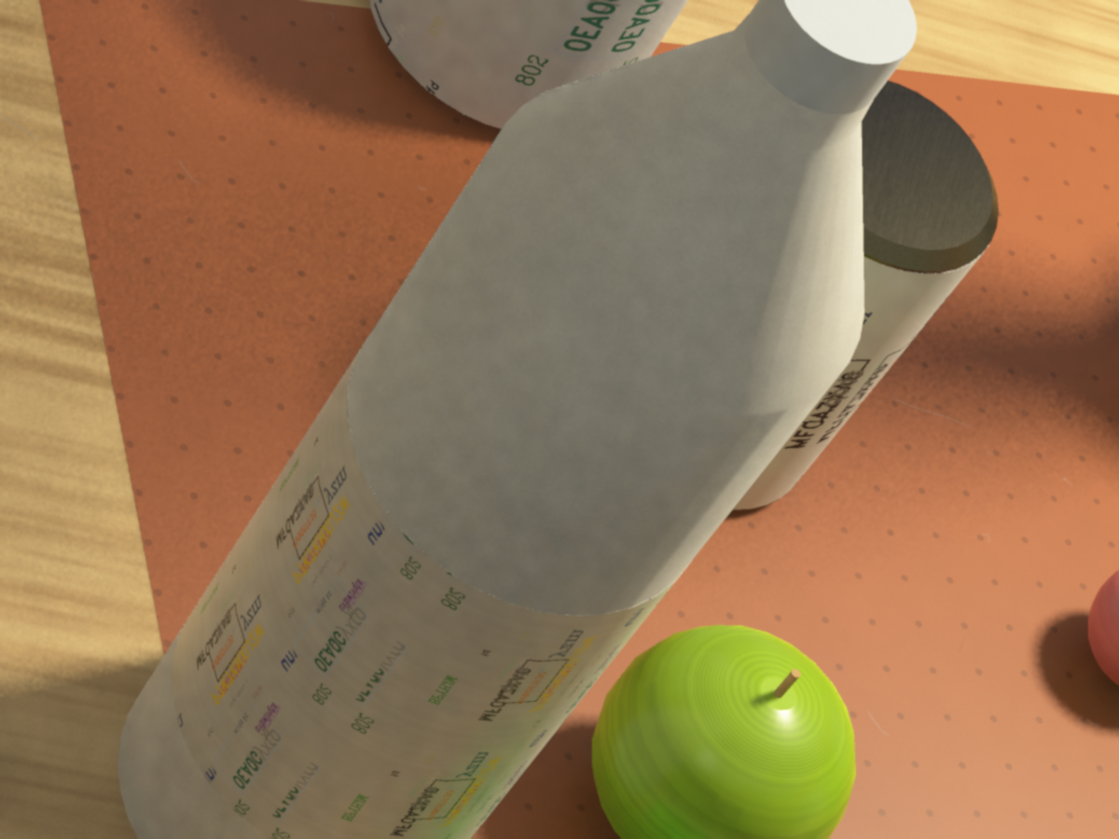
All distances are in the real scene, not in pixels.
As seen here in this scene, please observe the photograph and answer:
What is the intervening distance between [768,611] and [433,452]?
0.914 ft

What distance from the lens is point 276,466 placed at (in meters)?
1.067

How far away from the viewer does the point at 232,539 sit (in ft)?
3.434

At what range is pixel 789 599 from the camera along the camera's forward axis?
1116mm

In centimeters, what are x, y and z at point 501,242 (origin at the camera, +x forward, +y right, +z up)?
(81.7, -1.2, 3.6)

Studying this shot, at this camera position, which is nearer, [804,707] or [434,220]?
[804,707]

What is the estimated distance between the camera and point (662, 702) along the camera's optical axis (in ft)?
3.302

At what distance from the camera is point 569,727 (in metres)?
1.057

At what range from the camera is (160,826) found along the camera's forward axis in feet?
3.185

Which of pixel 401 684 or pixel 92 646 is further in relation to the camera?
pixel 92 646

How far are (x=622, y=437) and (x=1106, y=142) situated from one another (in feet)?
1.654

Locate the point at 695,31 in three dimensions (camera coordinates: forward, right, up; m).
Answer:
(1.238, 0.042, 0.120)

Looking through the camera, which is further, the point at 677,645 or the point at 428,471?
the point at 677,645

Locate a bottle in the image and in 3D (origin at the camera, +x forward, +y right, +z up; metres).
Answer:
(529, 442), at (0.830, -0.006, -0.005)

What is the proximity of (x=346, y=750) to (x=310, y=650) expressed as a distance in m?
0.028

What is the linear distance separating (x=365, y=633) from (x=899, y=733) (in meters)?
0.258

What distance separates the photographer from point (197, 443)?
1.060 metres

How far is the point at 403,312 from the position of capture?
858mm
